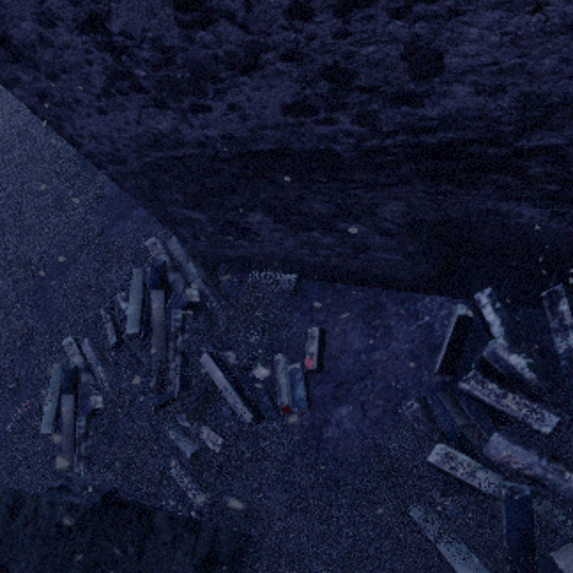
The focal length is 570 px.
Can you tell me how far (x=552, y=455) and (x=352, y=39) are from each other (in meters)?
3.26

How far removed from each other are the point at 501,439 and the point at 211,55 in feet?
11.5

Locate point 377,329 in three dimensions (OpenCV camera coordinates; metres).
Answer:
(0.93, 0.49, 6.21)

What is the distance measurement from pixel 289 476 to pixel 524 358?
2.43 m

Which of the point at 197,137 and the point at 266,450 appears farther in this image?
the point at 266,450

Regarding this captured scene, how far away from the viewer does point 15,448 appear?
7724 mm

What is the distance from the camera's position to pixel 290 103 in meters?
4.01

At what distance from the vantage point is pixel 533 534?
161 inches

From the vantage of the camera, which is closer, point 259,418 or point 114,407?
point 259,418

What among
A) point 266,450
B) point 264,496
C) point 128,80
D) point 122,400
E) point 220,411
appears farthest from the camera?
point 122,400

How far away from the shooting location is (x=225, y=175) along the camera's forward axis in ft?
17.6

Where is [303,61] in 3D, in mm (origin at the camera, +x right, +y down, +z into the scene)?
(73, -1347, 3592)

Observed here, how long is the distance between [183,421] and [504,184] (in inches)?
157

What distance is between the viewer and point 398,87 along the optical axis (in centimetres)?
352

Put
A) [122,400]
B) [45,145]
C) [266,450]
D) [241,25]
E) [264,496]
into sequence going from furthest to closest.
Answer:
[45,145] > [122,400] > [266,450] > [264,496] > [241,25]

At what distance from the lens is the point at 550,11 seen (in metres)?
2.77

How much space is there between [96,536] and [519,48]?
153 inches

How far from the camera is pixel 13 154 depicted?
555 inches

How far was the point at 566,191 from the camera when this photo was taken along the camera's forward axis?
3.85 meters

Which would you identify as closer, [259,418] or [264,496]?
[264,496]

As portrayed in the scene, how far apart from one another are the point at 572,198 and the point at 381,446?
277cm

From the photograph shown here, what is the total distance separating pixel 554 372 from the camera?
5124 mm

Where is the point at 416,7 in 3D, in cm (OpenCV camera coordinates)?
(60, -134, 298)
